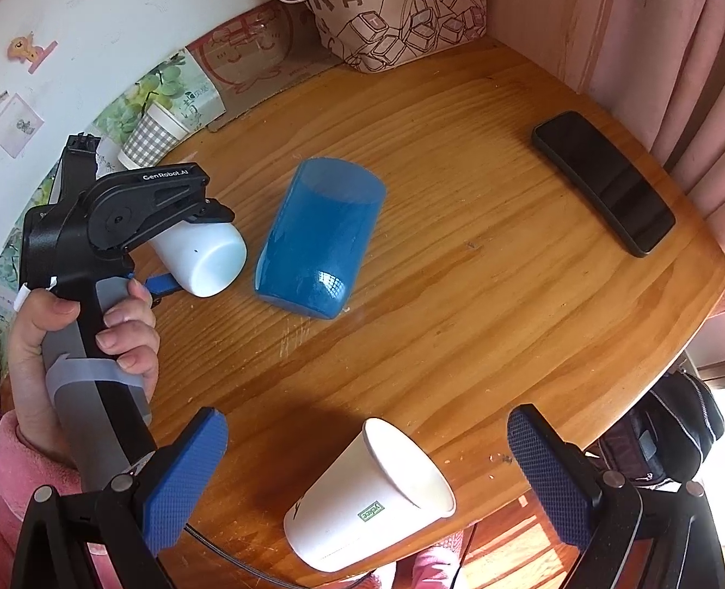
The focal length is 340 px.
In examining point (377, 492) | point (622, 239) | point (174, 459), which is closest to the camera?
point (174, 459)

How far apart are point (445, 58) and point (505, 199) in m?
0.216

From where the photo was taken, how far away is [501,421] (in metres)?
0.196

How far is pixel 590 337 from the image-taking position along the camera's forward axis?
0.650 feet

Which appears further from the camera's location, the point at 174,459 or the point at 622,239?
the point at 622,239

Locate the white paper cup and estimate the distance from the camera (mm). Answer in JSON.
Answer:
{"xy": [364, 498], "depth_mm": 140}

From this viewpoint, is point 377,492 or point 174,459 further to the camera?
point 377,492

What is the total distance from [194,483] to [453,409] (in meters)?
0.168

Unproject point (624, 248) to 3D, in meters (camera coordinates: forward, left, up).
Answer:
(0.211, -0.212, 0.041)

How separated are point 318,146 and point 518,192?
0.617ft

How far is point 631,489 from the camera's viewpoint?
0.053 metres

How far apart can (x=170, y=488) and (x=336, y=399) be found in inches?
6.32

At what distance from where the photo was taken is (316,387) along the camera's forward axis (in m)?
0.229

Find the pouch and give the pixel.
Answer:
(395,3)

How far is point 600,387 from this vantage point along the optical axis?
7.32 inches

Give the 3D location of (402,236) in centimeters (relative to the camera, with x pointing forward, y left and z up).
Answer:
(25.2, -3.0, 4.4)

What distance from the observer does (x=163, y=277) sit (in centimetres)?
24.3

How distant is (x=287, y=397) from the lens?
0.757 feet

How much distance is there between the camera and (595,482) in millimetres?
60
